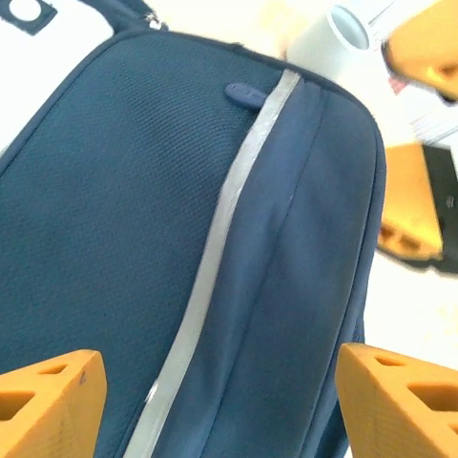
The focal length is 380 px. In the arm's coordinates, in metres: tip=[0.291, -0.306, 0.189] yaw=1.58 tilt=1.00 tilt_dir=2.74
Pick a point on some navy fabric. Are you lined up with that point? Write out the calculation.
Navy fabric: at (78, 248)
Where the gripper would land if lowered vertically: (75, 384)
Error right in the image ≈ -0.029 m
Error up in the image ≈ 0.046 m
Image right, in the arm's axes = (cos(yaw), sin(yaw)) = (cos(1.58), sin(1.58)) = (-0.009, 1.000)
Image up, in the arm's axes = (-sin(yaw), cos(yaw)) = (-1.000, -0.009)
Move = error right × image right + error up × image up = -0.029 × (-0.009, 1.000) + 0.046 × (-1.000, -0.009) = (-0.046, -0.029) m
New position = tip + move = (0.291, -0.306) + (-0.046, -0.029) = (0.245, -0.335) m
Length of the move = √((-0.046)² + (-0.029)²) = 0.054 m
Lined up (within 0.02 m)? 0.054 ≥ 0.02, so no
